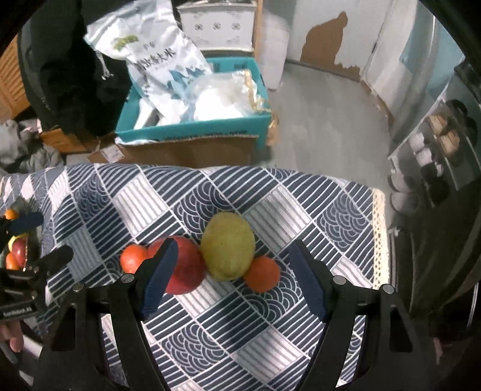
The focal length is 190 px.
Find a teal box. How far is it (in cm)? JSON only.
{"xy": [254, 125], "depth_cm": 37.3}
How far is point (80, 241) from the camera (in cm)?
22.9
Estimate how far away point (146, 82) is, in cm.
34.6
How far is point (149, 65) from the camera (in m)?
0.301
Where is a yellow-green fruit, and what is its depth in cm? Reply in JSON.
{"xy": [228, 243], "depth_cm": 18.5}
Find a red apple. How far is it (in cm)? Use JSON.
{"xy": [189, 272], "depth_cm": 18.4}
